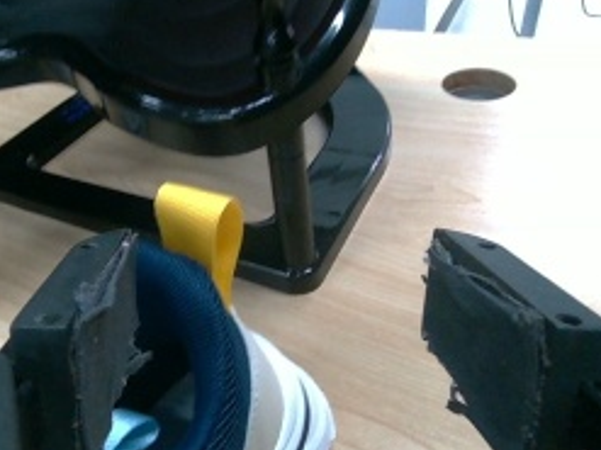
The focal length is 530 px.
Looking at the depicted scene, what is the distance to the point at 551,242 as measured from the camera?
0.908 feet

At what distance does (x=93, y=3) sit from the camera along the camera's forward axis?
256 millimetres

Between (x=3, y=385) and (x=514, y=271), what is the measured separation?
76 mm

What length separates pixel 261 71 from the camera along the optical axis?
193 mm

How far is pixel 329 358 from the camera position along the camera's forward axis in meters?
0.23

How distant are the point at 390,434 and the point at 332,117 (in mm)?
216

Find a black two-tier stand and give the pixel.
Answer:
[208, 54]

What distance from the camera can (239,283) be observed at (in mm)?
268

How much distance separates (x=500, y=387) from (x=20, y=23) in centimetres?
28.9

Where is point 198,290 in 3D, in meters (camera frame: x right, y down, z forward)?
(-0.026, 0.017, 0.131)

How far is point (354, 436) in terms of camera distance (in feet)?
0.67

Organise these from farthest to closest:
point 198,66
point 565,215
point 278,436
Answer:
point 565,215 → point 198,66 → point 278,436

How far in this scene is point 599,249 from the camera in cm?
27.1

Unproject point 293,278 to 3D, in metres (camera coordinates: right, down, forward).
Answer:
(-0.004, 0.026, 0.255)

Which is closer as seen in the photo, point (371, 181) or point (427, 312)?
point (427, 312)

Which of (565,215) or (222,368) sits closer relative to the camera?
(222,368)

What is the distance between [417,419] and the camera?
20.9 cm

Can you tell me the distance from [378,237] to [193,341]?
171 millimetres
